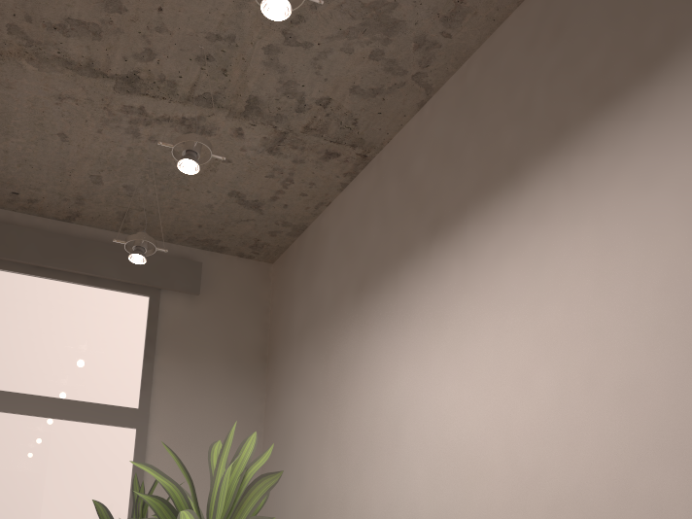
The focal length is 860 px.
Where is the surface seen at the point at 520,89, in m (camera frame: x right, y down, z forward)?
(0.53, -0.50, 2.74)

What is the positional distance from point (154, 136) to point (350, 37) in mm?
1006

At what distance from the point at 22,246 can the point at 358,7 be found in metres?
2.14

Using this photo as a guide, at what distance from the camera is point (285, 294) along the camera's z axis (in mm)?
4419

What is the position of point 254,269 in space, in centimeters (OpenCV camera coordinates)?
(-50, 6, 465)

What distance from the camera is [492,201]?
2.75m

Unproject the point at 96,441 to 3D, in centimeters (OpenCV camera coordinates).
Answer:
(-118, 86, 394)

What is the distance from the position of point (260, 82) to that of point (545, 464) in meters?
1.76

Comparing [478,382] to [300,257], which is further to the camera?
[300,257]

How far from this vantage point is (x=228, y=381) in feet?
14.3

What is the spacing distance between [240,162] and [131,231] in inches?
37.1

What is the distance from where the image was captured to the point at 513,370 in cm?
244

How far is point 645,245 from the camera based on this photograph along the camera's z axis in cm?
207

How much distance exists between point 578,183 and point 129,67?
1672mm

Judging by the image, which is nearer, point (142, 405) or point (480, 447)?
point (480, 447)

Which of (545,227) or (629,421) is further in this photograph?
(545,227)

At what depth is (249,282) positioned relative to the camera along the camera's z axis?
15.1 ft

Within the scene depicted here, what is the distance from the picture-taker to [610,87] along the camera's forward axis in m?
2.33

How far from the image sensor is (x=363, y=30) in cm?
297

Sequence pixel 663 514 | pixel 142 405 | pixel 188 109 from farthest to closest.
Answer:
pixel 142 405
pixel 188 109
pixel 663 514

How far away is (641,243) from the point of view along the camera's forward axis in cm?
209

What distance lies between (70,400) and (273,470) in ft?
3.38

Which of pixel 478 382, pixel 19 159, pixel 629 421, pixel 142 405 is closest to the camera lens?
pixel 629 421
